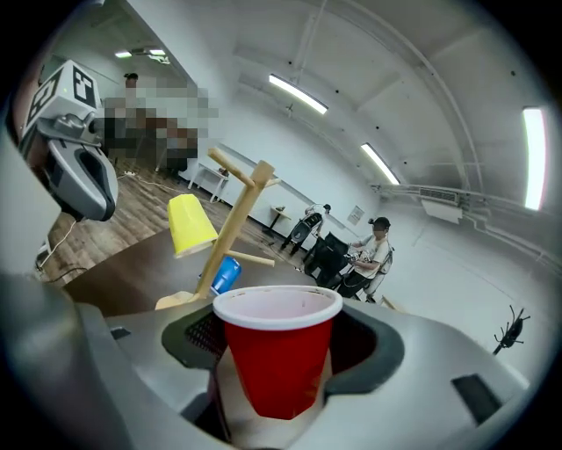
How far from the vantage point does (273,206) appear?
3725 mm

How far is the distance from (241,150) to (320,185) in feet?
7.803

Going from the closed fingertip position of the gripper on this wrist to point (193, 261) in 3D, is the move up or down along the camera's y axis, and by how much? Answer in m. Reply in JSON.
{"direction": "down", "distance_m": 0.043}

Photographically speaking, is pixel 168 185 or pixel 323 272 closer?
pixel 323 272

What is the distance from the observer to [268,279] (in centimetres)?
55.2

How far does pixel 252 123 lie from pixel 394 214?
4.810 meters

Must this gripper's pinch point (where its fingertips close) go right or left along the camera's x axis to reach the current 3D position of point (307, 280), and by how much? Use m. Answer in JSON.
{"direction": "right", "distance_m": 0.168}

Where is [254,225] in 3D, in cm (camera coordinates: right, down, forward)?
(-72.8, -17.8, 358.9)

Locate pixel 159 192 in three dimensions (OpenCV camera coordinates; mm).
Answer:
(-2291, -755, 1935)

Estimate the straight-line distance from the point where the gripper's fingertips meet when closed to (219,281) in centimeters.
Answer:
16.0

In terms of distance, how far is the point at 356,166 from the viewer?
3.079 metres

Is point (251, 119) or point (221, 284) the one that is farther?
point (251, 119)

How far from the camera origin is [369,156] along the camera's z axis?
107.75 inches

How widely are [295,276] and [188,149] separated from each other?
4202mm

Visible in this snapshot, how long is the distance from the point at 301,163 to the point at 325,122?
1.201 meters

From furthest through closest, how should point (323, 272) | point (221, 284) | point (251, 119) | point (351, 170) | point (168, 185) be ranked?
point (351, 170)
point (251, 119)
point (168, 185)
point (323, 272)
point (221, 284)

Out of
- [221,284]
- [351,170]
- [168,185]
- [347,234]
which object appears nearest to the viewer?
[221,284]

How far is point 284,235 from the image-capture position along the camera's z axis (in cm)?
401.1

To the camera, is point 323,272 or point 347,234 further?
point 347,234

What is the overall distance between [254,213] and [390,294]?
403.4 cm

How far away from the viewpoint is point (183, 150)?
9.044ft

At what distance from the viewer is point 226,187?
11.517ft

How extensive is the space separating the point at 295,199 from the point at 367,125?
8.198ft

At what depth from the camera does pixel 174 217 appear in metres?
0.144

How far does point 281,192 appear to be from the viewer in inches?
142.42

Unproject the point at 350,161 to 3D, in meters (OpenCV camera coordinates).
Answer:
(1.878, -1.898, 3.077)

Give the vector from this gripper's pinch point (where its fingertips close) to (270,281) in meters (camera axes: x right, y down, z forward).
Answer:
(-0.035, 0.160, 0.441)
